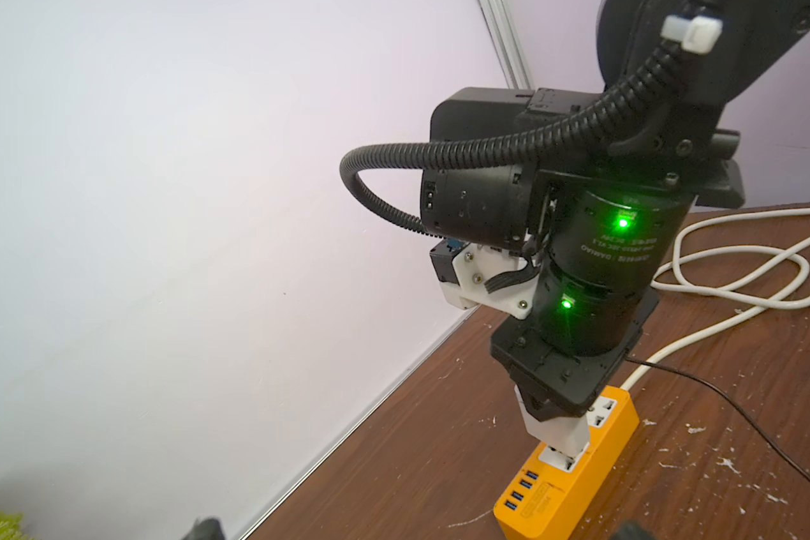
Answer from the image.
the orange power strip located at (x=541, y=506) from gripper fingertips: 28.6 cm
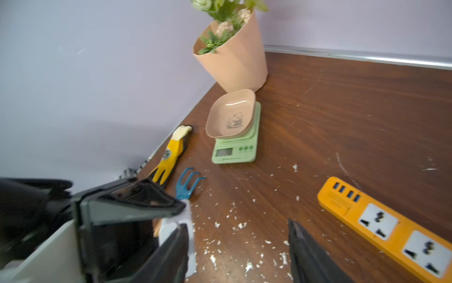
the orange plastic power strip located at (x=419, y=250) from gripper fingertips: 25.4 cm
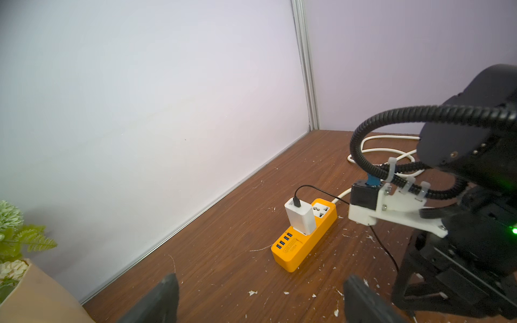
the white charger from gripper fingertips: 23.8 cm
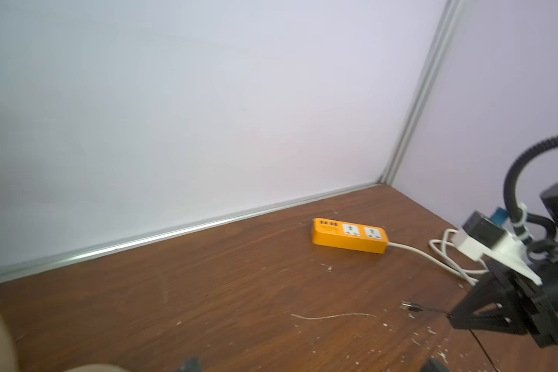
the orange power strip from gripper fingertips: 42.4 cm
